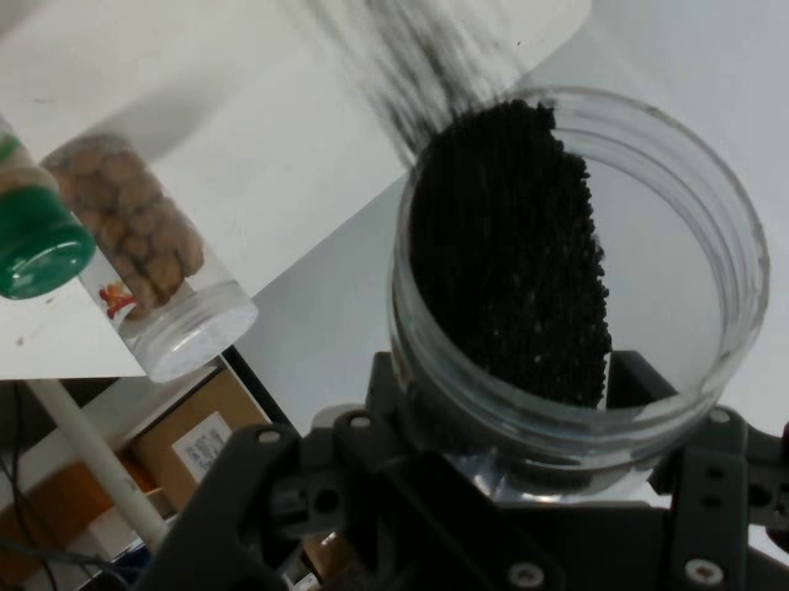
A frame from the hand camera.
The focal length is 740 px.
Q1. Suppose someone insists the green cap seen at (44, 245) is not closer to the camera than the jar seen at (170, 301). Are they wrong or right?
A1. wrong

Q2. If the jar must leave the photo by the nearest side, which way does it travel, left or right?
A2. left

